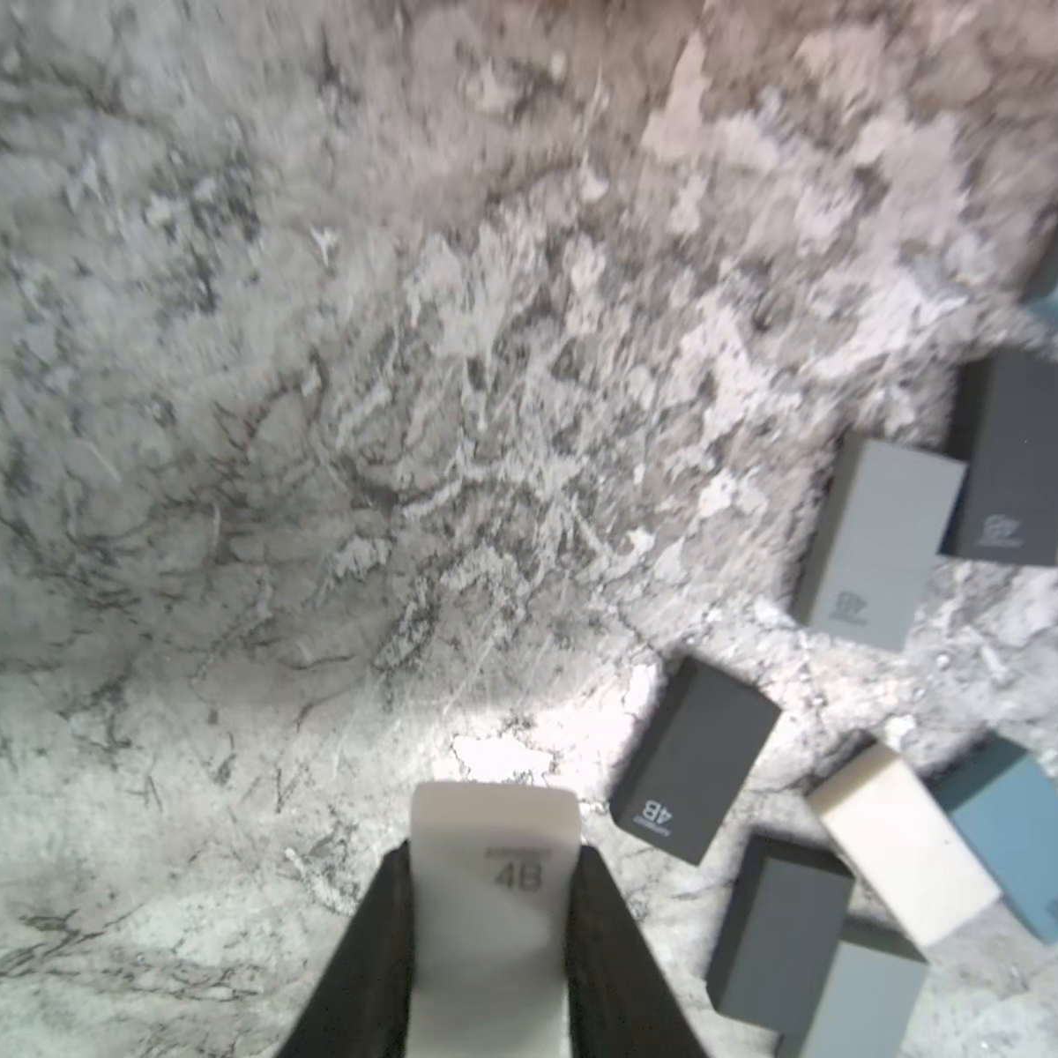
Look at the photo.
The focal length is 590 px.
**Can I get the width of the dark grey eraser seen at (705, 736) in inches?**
1.0

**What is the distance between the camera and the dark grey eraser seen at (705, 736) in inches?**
5.7

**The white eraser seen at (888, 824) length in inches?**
1.8

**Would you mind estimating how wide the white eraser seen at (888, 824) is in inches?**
1.0

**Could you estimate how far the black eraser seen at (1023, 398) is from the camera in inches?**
5.2

